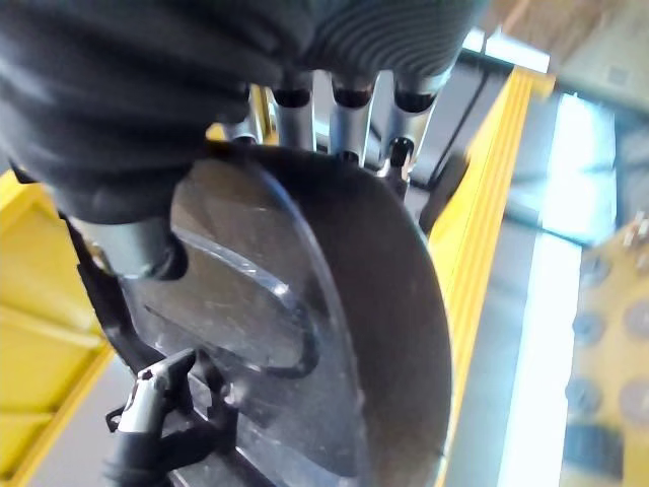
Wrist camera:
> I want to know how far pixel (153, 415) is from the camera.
Pixel (153, 415) is at a depth of 209 mm.
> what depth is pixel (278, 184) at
Seen from the camera, pixel (278, 184) lies at a depth of 82 mm.
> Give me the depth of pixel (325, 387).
Along the camera's viewing axis, pixel (325, 387) is 150 mm out.
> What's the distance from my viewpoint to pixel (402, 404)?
The range from the camera to pixel (402, 404) is 103 mm.
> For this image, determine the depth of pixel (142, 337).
The distance from the camera to pixel (142, 337) comes out to 291 mm.
